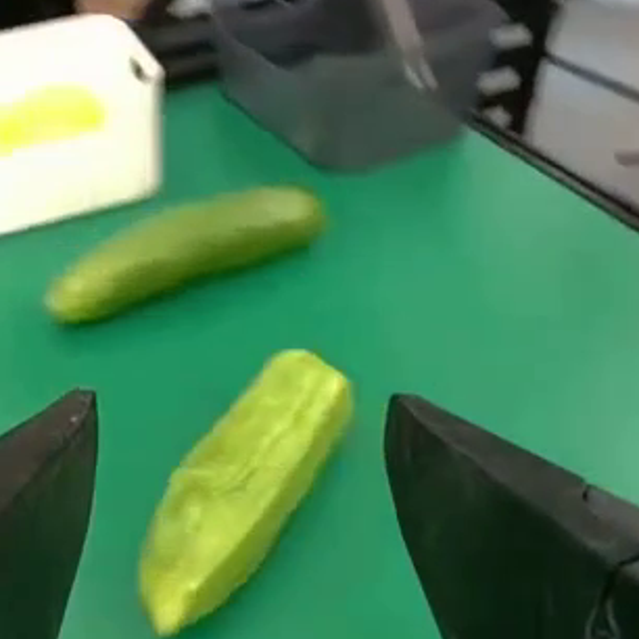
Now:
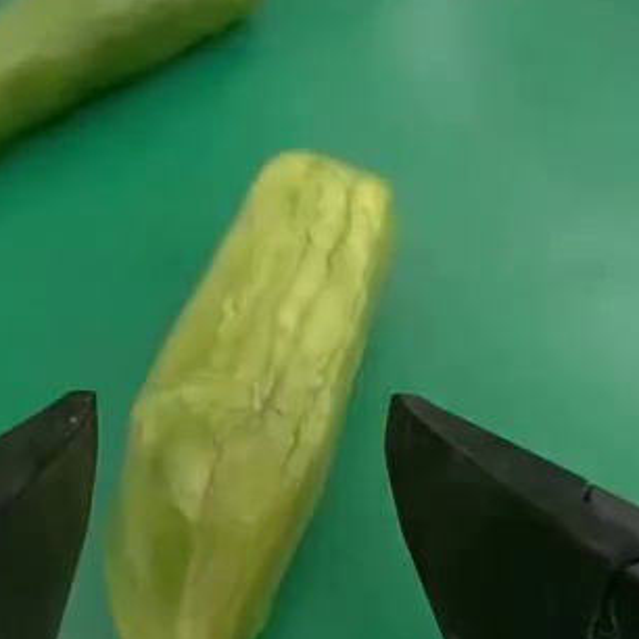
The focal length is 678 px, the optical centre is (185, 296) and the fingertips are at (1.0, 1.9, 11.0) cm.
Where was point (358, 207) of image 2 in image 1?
[323, 389]
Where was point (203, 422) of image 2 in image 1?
[201, 485]
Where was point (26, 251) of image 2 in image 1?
[128, 377]
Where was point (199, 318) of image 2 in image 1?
[216, 435]
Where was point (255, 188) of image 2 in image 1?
[265, 367]
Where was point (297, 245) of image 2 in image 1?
[281, 405]
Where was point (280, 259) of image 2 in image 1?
[269, 411]
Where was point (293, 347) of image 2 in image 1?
[263, 458]
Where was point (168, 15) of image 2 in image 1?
[253, 241]
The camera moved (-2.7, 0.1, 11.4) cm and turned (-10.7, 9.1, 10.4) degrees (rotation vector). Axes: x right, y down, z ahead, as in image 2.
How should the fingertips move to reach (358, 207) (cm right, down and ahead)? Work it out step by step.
In image 1: (323, 389)
Lens distortion: small
With the camera's turn undone = (323, 389) rotated by (10.7, -9.1, -10.4) degrees = (216, 246)
Shift in x = 216 - 358 = -142 px
Pixels from centre = 216 - 185 = 31 px
Depth = (focal length * move right - pixels from centre * move ahead) / shift = (678 * (-2.7) - 31 * 11.4) / (-142) = (-1830.6 - 353.4) / (-142) = -2184 / (-142) = 15.4 cm
Right of the camera = (x - centre x) * depth / focal length = (358 - 185) * 15.4 / 678 = 3.9 cm
Down from the camera = (y - centre y) * depth / focal length = (207 - 296) * 15.4 / 678 = -2.0 cm
From the fingertips = (right, down, depth) - fingertips = (3.9, -2.0, 15.4) - (1.0, 1.9, 11.0) = (2.9, -3.9, 4.4) cm
If I closed now, would that point be between the fingertips? no
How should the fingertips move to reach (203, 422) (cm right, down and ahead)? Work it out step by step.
In image 1: (201, 485)
Lens distortion: small
With the camera's turn undone = (201, 485) rotated by (10.7, -9.1, -10.4) degrees = (116, 359)
Shift in x = 116 - 203 = -87 px
Pixels from centre = 116 - 185 = -69 px
Depth = (focal length * move right - pixels from centre * move ahead) / shift = (678 * (-2.7) - (-69) * 11.4) / (-87) = (-1830.6 - (-786.6)) / (-87) = -1044 / (-87) = 12.0 cm
Right of the camera = (x - centre x) * depth / focal length = (203 - 185) * 12.0 / 678 = 0.3 cm
Down from the camera = (y - centre y) * depth / focal length = (422 - 296) * 12.0 / 678 = 2.2 cm
From the fingertips = (right, down, depth) - fingertips = (0.3, 2.2, 12.0) - (1.0, 1.9, 11.0) = (-0.7, 0.3, 1.0) cm
If I closed now, would that point be between the fingertips? maybe
